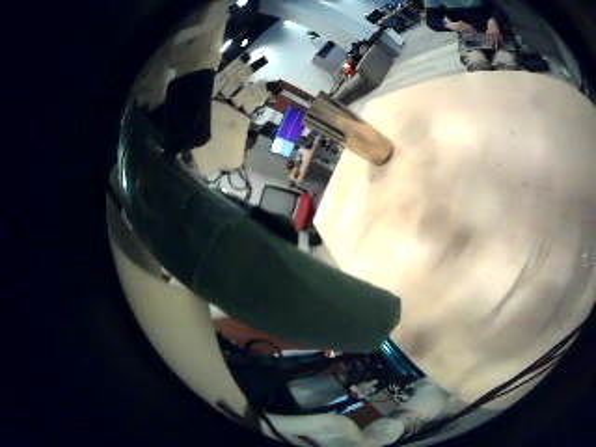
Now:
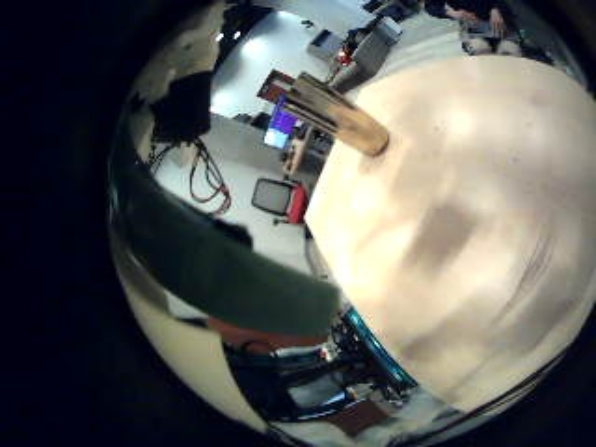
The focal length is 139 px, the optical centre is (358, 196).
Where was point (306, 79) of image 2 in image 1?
[324, 97]
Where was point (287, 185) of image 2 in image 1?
[293, 192]
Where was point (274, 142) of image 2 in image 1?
[281, 150]
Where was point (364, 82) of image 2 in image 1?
[368, 94]
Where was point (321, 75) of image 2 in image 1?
[327, 86]
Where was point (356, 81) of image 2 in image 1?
[360, 92]
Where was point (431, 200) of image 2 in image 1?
[431, 203]
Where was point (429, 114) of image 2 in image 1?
[429, 127]
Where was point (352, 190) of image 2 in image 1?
[360, 197]
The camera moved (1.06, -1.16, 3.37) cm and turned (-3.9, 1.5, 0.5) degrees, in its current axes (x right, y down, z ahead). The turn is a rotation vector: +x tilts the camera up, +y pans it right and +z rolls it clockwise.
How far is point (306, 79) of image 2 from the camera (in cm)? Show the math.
In image 1: (324, 97)
Lens distortion: too large to triangulate
Depth by eye ≈ 22.3 cm
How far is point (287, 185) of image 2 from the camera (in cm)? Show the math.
In image 1: (293, 192)
Lens distortion: small
With the camera's turn undone = (293, 192) rotated by (3.9, -1.5, -0.5) degrees = (288, 183)
Shift in y = 183 - 185 = -2 px, too small to triangulate
Depth by eye ≈ 188.7 cm
